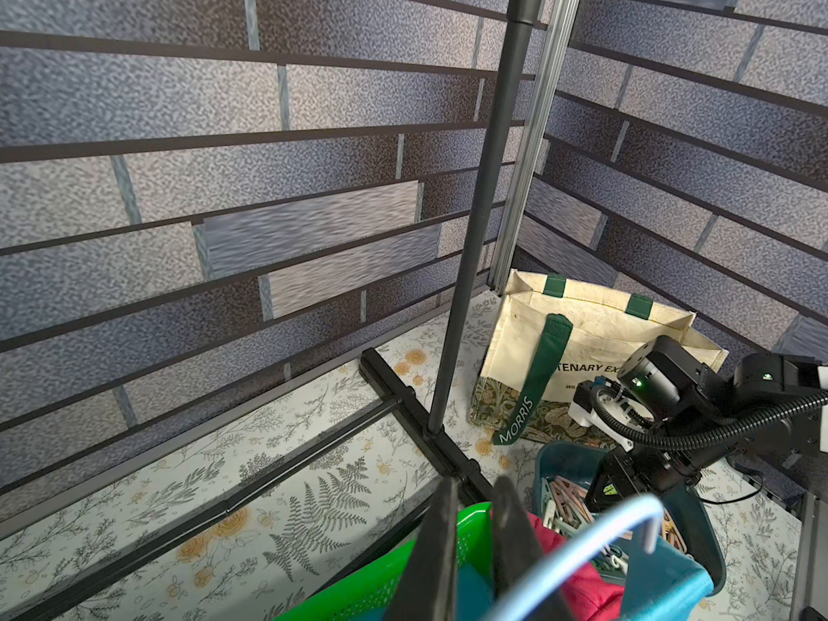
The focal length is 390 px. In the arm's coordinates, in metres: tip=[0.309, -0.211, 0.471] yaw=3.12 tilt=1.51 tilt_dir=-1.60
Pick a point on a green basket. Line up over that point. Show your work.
Green basket: pixel (362, 590)
Going straight down, the gripper lands: below the image
Gap right in the image ≈ -0.051 m
Gap up in the image ≈ 0.121 m
Image right, in the arm's axes = (cos(yaw), sin(yaw)) = (cos(3.12), sin(3.12)) = (-1.000, 0.022)
Image up, in the arm's axes = (-sin(yaw), cos(yaw)) = (-0.022, -1.000)
Move = gap right × image right + gap up × image up = -0.051 × (-1.000, 0.022) + 0.121 × (-0.022, -1.000) = (0.048, -0.122) m
New position = tip + move = (0.309, -0.211) + (0.048, -0.122) = (0.357, -0.333) m
Length of the move = √(0.048² + (-0.122)²) = 0.131 m
Lined up already (within 0.02 m)? 0.131 ≥ 0.02, so no
